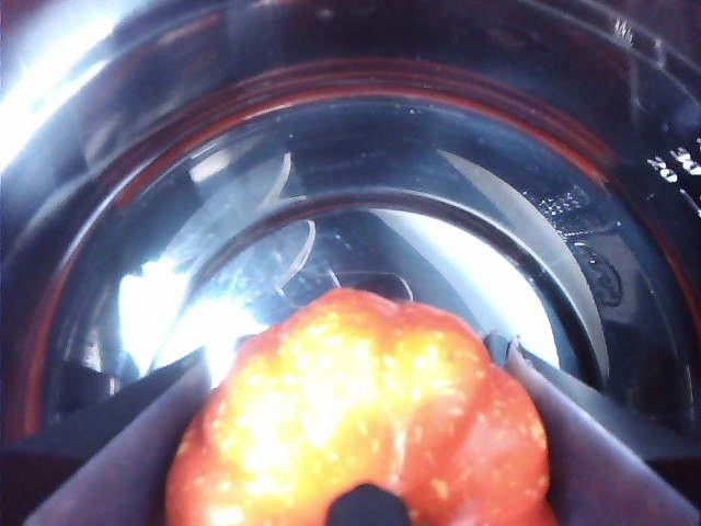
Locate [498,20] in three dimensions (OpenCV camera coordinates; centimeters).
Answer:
(3.1, -5.3, 10.9)

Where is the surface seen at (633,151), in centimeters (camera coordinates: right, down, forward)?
(6.8, -2.7, 12.3)

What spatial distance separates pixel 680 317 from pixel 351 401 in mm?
103

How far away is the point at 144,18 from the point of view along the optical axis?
0.10 m

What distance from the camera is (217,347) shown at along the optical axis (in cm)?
12.6

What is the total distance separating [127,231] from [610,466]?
13.5 cm

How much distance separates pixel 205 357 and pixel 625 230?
118 mm

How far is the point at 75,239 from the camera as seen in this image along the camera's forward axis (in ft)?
0.44

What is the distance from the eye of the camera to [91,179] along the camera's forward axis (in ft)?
0.42

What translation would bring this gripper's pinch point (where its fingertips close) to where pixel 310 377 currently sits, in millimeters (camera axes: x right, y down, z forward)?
(-8, -6, -50)

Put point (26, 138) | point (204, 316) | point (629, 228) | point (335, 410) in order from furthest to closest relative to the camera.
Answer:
1. point (204, 316)
2. point (629, 228)
3. point (26, 138)
4. point (335, 410)

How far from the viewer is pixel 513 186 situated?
0.16 metres

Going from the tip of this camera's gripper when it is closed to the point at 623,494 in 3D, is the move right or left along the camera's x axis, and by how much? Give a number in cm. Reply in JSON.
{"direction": "right", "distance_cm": 4.3}

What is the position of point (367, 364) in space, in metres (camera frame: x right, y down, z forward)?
(0.001, 0.017, 0.084)

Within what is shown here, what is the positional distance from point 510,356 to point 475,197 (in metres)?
0.07

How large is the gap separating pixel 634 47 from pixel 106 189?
0.13m

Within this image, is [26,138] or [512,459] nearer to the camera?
[512,459]

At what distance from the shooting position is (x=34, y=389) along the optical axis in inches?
5.26

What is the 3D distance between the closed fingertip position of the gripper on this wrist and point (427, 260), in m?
0.06

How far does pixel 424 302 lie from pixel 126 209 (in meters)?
0.10

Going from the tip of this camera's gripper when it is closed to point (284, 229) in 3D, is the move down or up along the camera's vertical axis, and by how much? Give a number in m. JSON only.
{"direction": "up", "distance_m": 0.038}

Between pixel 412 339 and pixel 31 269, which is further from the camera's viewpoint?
pixel 31 269

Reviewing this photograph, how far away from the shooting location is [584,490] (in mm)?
91

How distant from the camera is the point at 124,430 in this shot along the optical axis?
8.5cm

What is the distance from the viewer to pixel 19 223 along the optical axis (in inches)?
4.49

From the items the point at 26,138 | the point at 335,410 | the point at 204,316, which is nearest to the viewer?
the point at 335,410

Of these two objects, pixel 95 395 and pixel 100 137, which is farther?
pixel 95 395
